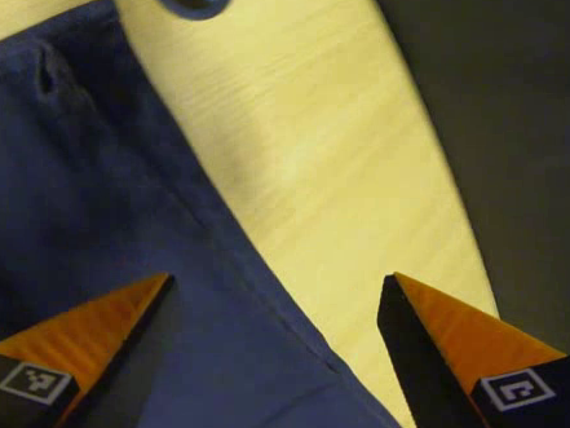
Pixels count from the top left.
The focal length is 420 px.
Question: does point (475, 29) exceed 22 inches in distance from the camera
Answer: no

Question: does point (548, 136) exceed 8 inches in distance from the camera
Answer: yes

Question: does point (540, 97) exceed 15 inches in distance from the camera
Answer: no

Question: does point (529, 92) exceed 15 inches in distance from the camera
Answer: no

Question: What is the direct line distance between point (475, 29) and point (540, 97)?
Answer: Looks like 0.073 metres.

